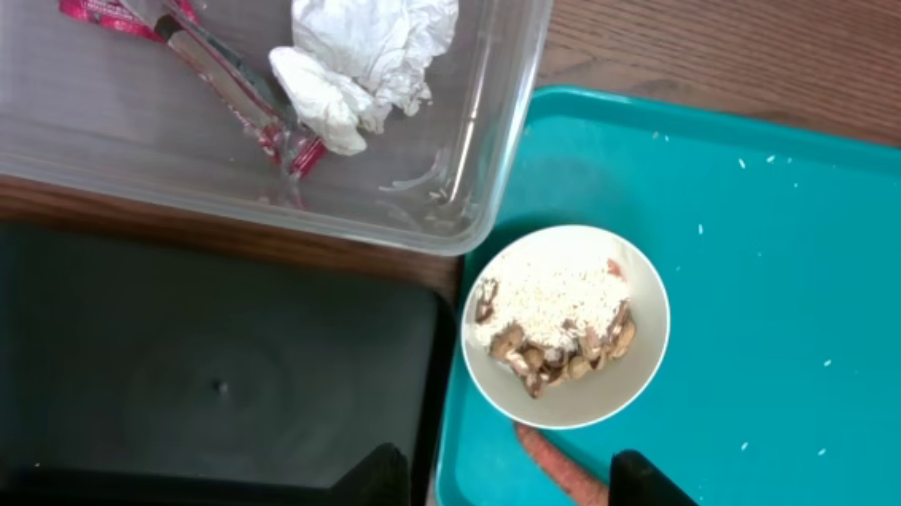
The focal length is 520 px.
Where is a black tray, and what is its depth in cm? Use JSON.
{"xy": [214, 374], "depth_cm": 31.0}
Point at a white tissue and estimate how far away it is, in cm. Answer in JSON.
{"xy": [370, 42], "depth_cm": 25.0}
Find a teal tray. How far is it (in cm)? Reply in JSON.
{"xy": [825, 241], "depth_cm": 35.3}
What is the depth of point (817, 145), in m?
0.33
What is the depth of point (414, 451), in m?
0.34
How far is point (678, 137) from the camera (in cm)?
32.1
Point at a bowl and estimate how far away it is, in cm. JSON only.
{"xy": [581, 403], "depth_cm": 31.7}
